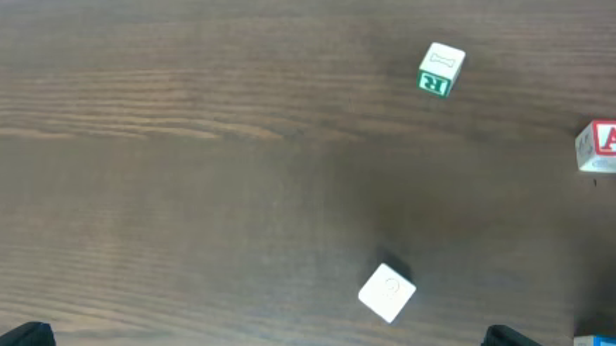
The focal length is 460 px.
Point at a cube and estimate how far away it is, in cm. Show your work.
Position in the image: (442, 65)
Endpoints: (430, 92), (448, 46)
Size in the image = √((448 − 430)² + (92 − 46)²) = 49 px
Physical size ≈ 4.1 cm
Distance from the camera = focal length × physical size ÷ size in the image = 460 × 4.1 ÷ 49 = 38.5 cm
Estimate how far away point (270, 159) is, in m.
0.42
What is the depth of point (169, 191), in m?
0.43
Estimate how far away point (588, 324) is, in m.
0.33
